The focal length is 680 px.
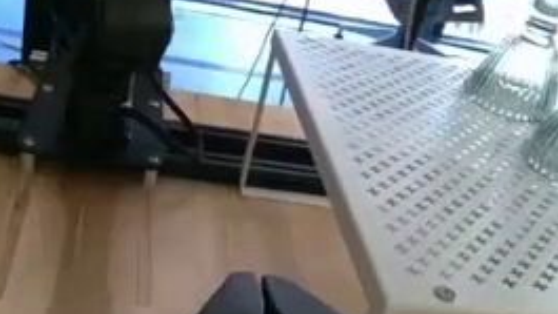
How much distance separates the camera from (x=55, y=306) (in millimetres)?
438

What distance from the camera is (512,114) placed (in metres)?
0.499

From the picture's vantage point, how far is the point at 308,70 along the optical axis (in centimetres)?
48.9

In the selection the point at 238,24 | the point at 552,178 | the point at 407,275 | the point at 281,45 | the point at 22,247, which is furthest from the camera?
the point at 238,24

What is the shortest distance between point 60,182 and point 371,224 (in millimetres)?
320

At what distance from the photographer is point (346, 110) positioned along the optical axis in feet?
1.461

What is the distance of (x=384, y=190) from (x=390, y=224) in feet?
0.104

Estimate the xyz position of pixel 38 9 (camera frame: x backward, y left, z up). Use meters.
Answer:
(-0.924, 0.334, 0.205)

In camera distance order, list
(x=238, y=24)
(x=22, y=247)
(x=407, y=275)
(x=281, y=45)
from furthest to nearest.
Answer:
(x=238, y=24) > (x=281, y=45) > (x=22, y=247) > (x=407, y=275)

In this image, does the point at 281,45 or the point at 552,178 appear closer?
the point at 552,178

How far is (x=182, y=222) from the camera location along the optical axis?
1.826ft

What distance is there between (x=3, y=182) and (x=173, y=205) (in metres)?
0.142

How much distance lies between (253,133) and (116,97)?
123 mm

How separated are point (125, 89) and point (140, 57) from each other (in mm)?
39

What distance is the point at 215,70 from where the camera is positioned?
271.2 cm

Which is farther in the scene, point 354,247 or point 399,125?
point 399,125

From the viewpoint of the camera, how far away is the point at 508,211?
0.379 meters

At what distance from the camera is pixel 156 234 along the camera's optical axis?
534 mm

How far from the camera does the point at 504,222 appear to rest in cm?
36.9

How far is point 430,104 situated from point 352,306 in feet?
0.525

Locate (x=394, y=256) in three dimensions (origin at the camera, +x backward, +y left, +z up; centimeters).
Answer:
(-31.5, -5.1, -4.5)

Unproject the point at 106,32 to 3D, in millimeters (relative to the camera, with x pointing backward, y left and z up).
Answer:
(-528, 136, 97)
